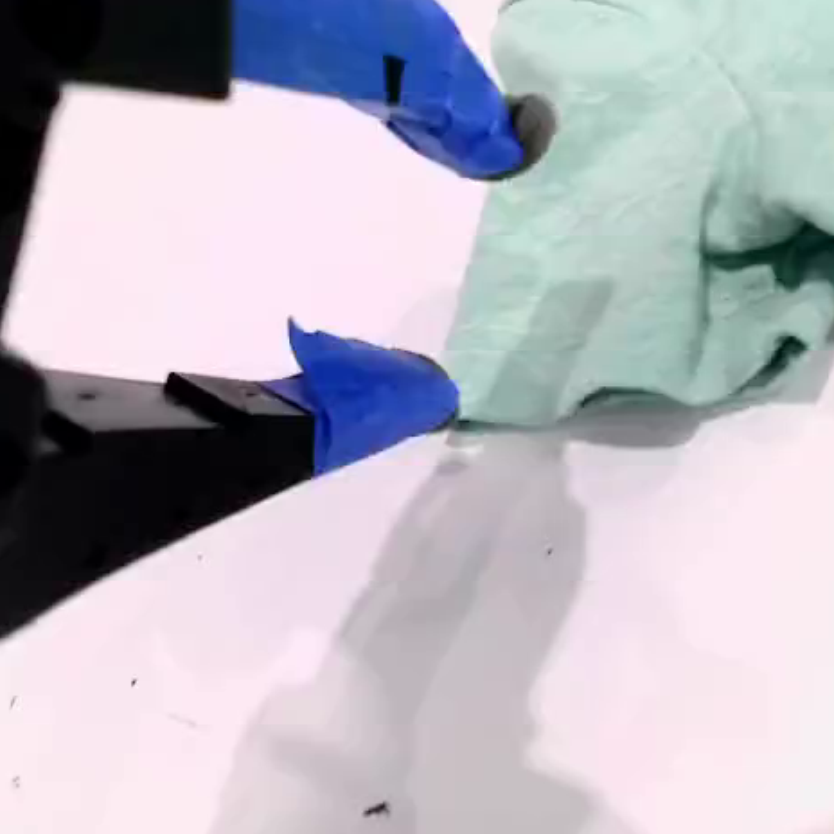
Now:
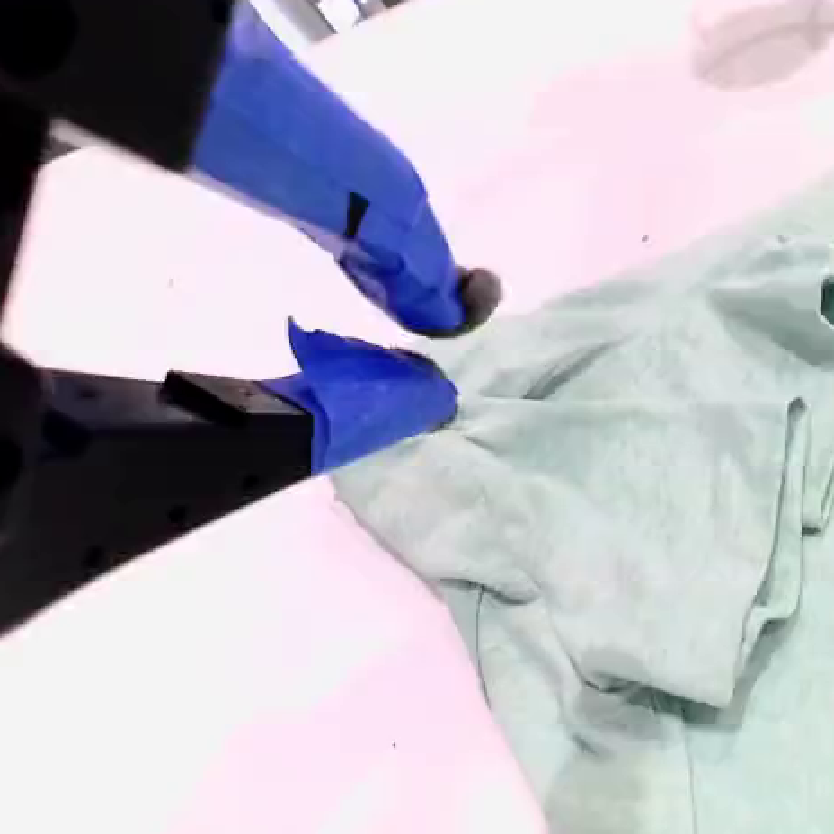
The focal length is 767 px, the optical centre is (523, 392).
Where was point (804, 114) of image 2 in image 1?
out of view
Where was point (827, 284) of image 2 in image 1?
out of view
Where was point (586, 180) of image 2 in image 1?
out of view
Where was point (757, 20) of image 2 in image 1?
out of view
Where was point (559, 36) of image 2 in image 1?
out of view
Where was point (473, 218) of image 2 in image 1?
out of view
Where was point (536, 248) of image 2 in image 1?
out of view
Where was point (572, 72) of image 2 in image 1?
out of view
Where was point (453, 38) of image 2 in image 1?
out of view
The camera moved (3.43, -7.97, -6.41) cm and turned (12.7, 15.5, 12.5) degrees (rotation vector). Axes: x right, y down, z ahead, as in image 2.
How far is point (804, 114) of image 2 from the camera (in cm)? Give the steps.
Same point in image 1: out of view, so can't triangulate
Depth ≈ 24.8 cm
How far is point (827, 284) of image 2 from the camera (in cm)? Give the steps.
Same point in image 1: out of view, so can't triangulate
Depth ≈ 19.2 cm
